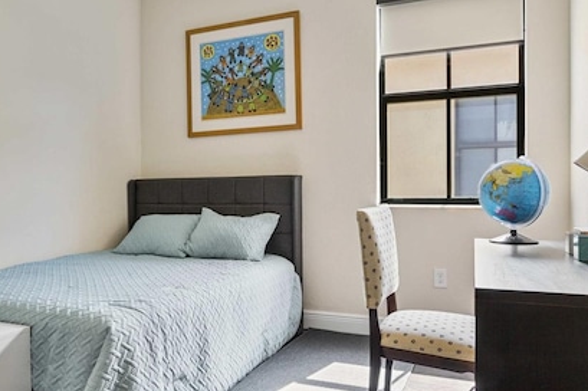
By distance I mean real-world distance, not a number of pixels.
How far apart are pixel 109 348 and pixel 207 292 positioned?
26.4 inches

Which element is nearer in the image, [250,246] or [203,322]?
[203,322]

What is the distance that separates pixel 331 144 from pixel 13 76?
2038 millimetres

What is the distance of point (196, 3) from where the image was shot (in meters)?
3.75

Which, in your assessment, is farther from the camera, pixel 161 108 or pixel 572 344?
pixel 161 108

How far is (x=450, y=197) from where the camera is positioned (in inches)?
130

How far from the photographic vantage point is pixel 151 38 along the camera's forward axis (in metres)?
3.91

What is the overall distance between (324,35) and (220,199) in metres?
1.34

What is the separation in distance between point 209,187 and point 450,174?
163 cm

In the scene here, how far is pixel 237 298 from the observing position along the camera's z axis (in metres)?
2.49

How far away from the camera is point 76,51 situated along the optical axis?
328cm

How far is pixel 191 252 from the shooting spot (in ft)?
10.5

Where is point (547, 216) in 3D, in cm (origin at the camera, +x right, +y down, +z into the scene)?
(145, 12, 306)

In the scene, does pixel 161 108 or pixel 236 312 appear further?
pixel 161 108

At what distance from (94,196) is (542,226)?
9.53 ft

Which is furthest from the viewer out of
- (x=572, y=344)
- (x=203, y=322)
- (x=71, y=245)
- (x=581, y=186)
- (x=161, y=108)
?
(x=161, y=108)

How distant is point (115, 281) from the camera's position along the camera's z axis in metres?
2.33

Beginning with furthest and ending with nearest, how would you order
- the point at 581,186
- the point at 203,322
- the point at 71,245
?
the point at 71,245 → the point at 581,186 → the point at 203,322

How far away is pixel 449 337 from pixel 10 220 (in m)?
2.42

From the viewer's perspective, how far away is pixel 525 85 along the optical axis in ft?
10.2

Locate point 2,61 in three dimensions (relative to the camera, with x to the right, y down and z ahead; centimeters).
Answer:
(-169, -78, 271)

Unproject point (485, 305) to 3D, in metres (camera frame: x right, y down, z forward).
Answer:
(0.40, 0.23, 1.11)

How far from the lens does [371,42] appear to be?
3.32 metres
